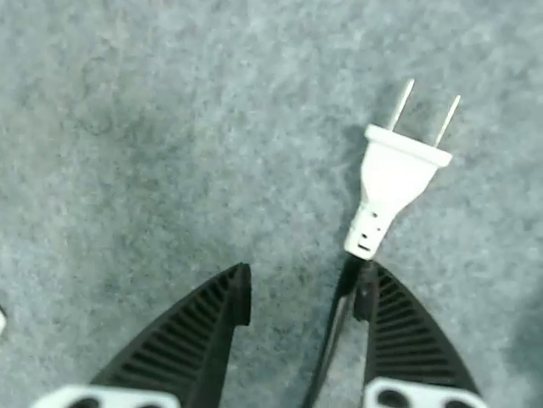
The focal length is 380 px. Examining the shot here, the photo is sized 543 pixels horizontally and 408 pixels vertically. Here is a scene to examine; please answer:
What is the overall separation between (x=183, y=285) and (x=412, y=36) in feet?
0.371

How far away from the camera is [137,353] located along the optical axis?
87 millimetres

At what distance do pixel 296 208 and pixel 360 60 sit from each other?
0.163 ft

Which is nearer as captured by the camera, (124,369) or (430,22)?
(124,369)

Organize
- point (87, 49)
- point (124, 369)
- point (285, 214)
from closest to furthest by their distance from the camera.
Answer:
1. point (124, 369)
2. point (285, 214)
3. point (87, 49)

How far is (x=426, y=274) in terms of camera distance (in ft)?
0.375

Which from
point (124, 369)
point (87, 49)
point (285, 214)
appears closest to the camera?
point (124, 369)

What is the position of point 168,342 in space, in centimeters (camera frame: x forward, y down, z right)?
(9.1, 3.3, -2.7)

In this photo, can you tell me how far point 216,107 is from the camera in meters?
0.134

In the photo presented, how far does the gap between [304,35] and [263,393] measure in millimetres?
122

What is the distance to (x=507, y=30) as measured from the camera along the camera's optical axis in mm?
103

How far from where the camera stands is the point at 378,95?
0.379 feet

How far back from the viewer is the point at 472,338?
0.111 metres

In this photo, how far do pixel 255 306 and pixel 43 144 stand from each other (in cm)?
11.2

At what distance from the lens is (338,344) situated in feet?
0.412

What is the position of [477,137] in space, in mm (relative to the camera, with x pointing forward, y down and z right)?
(107, -19, 55)

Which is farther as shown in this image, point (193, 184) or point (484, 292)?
point (193, 184)

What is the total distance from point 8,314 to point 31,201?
0.057 m

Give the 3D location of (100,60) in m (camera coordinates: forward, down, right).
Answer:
(0.150, -0.056, -0.070)

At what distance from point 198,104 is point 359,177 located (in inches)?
2.47

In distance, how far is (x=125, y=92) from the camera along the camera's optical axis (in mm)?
146

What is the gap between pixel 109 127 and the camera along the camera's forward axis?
0.150m
